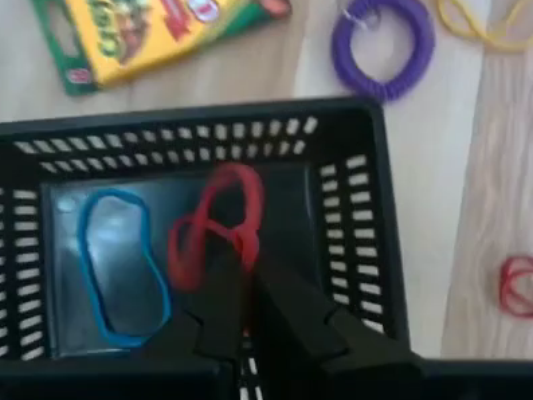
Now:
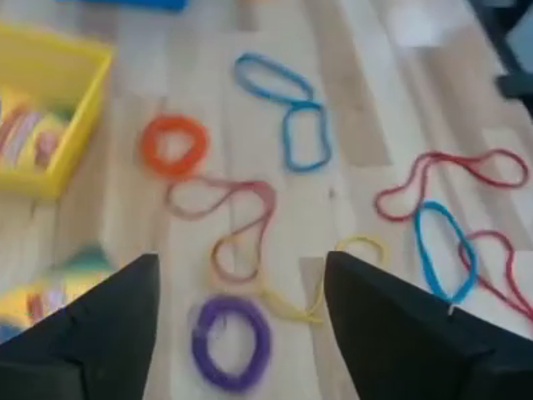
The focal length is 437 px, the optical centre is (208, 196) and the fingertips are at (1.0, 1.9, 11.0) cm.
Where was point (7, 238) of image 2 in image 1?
out of view
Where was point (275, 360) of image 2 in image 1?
[428, 77]
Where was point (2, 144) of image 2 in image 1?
out of view
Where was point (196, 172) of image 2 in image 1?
out of view
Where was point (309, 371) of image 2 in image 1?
[467, 103]
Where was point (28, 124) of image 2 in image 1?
out of view
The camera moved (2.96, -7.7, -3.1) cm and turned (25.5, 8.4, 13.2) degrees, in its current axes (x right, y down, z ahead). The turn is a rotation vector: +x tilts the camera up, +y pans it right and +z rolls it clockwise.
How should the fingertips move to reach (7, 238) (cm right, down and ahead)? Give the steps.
In image 1: out of view, so can't triangulate
Estimated depth ≈ 29.0 cm
Right of the camera = (x − centre x) × depth ÷ focal length = (7 − 208) × 29.0 ÷ 437 = -13.3 cm
Down from the camera = (y − centre y) × depth ÷ focal length = (238 − 196) × 29.0 ÷ 437 = 2.8 cm
Offset = (right, down, depth) − fingertips = (-13.3, 2.8, 29.0) − (1.0, 1.9, 11.0) = (-14.3, 0.9, 18.0) cm
Between the fingers? no
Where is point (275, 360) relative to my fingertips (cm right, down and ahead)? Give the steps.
In image 1: (428, 77)
Lens distortion: small
Without the rotation = (428, 77) rotated by (-25.5, -8.4, -13.2) degrees = (338, 239)
Shift in y = 239 − 360 = -121 px
Pixels from centre = 239 − 196 = 43 px
Depth = (focal length × move down − pixels from centre × move ahead) ÷ shift = (437 × (-7.7) − 43 × (-3.1)) ÷ (-121) = (-3364.9 − (-133.3)) ÷ (-121) = -3231.6 ÷ (-121) = 26.7 cm
Right of the camera = (x − centre x) × depth ÷ focal length = (275 − 208) × 26.7 ÷ 437 = 4.1 cm
Down from the camera = (y − centre y) × depth ÷ focal length = (360 − 196) × 26.7 ÷ 437 = 10.0 cm
Offset = (right, down, depth) − fingertips = (4.1, 10.0, 26.7) − (1.0, 1.9, 11.0) = (3.1, 8.1, 15.7) cm
Between the fingers? no
